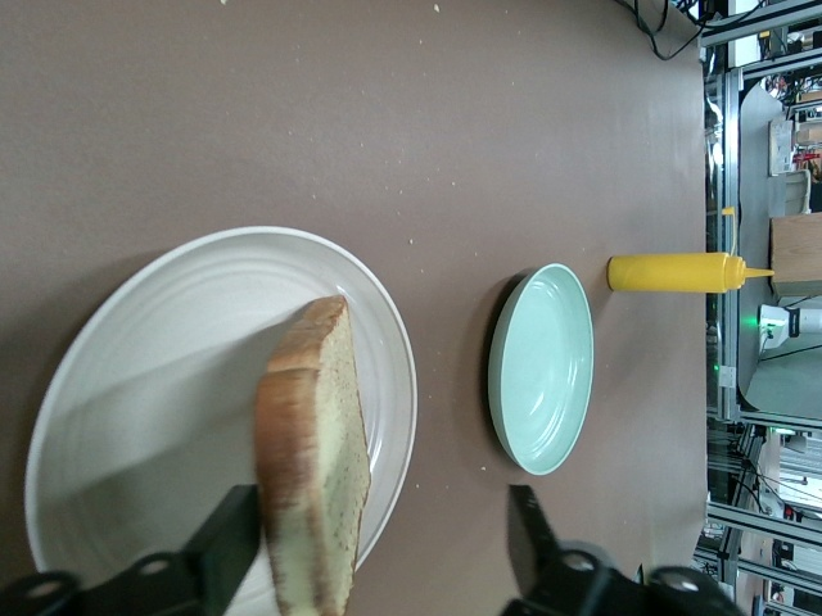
[request] With the gripper held still, toward which side of the image should the blue plate at x=541, y=366 be moved to come in line with it?
[reply] left
[request] Horizontally, is the slice to the left or right of the gripper in the frame?
[reply] left
[request] Would getting the slice to the blue plate at x=541, y=366 involve moving it closer to the camera or farther from the camera?
[reply] farther
[request] Which way in the image should the gripper move, vertically, to close in on the slice? Reply with up or down.
[reply] up
